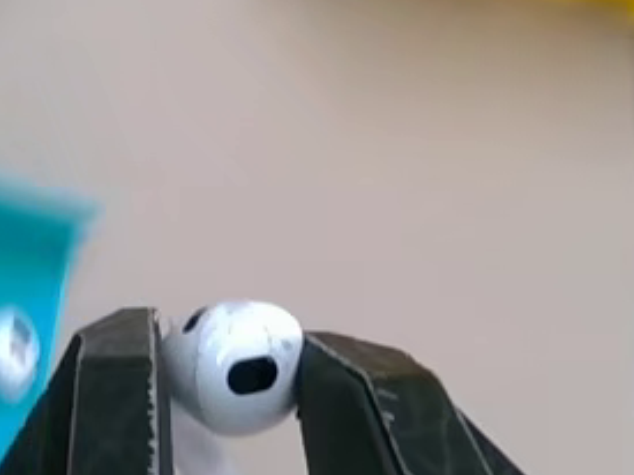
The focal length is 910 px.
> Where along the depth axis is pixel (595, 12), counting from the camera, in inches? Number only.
13.8
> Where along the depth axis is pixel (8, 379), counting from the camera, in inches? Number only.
7.8
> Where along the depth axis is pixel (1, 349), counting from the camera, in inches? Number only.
7.8
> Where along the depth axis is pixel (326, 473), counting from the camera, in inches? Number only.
3.5
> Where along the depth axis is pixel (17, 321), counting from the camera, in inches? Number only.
8.0
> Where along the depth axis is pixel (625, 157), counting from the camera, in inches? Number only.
13.3
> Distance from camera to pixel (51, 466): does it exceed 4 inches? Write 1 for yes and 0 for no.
0
